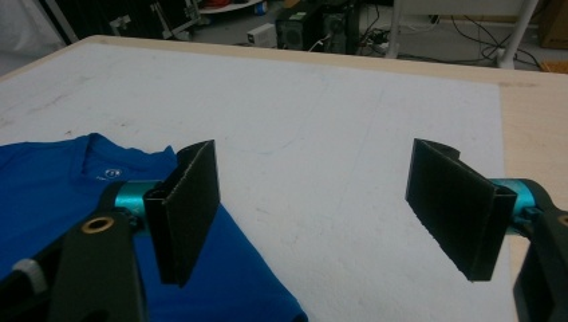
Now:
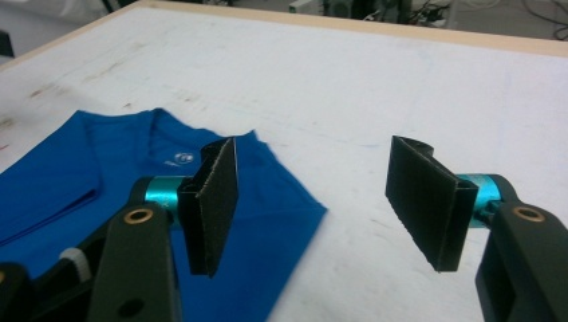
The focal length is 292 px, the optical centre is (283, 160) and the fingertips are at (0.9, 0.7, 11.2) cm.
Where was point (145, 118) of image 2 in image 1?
[81, 142]
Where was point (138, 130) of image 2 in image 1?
[75, 153]
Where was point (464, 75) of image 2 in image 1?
[350, 93]
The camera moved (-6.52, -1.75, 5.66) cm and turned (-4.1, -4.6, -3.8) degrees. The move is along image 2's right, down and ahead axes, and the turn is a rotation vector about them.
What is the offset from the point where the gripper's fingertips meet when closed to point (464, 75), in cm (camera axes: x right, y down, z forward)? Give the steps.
Same point in image 1: (350, 93)
Lens distortion: small
With the camera's turn undone = (350, 93) rotated by (4.1, 4.6, 3.8) degrees = (382, 74)
Parallax in x = 382 - 464 = -82 px
Pixels from centre = 382 - 283 = 99 px
Depth = (focal length * move right - pixels from centre * move ahead) / parallax = (292 * (-6.52) - 99 * 5.66) / (-82) = (-1903.84 - 560.34) / (-82) = -2464.18 / (-82) = 30.1 cm
Right of the camera = (x - centre x) * depth / focal length = (464 - 283) * 30.1 / 292 = 18.7 cm
Down from the camera = (y - centre y) * depth / focal length = (75 - 160) * 30.1 / 292 = -8.8 cm
Offset = (right, down, depth) - fingertips = (18.7, -8.8, 30.1) - (0.9, 0.7, 11.2) = (17.8, -9.5, 18.9) cm
Between the fingers? no
